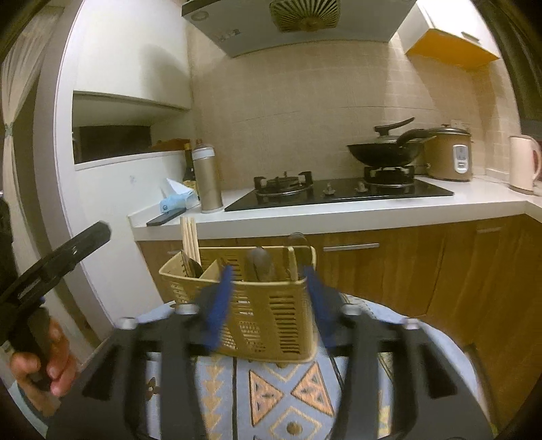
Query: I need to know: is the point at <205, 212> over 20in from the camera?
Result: yes
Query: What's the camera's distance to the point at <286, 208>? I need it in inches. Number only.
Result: 21.7
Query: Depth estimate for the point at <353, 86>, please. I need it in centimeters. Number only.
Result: 82.5
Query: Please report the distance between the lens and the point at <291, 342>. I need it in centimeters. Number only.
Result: 21.7
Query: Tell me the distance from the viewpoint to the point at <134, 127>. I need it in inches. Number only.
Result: 37.4
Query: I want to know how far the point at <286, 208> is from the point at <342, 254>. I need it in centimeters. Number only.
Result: 18.9
